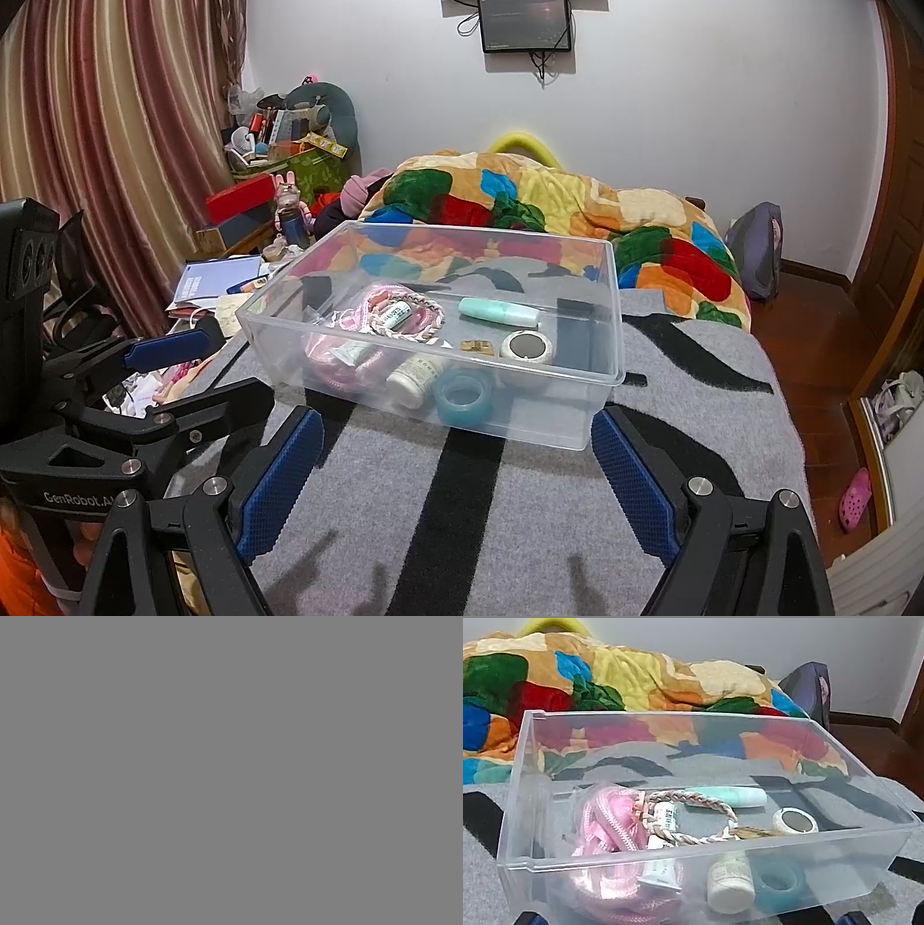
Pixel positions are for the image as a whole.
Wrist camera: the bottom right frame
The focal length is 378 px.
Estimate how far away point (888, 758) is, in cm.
202.9
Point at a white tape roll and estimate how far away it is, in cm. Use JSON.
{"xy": [794, 821], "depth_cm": 28.4}
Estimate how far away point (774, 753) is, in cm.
34.7
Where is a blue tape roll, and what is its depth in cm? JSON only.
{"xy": [780, 886], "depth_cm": 21.3}
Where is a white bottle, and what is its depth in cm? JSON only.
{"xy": [729, 882], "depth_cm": 19.5}
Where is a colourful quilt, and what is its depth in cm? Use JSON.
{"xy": [595, 680], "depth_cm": 78.3}
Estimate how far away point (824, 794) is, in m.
0.327
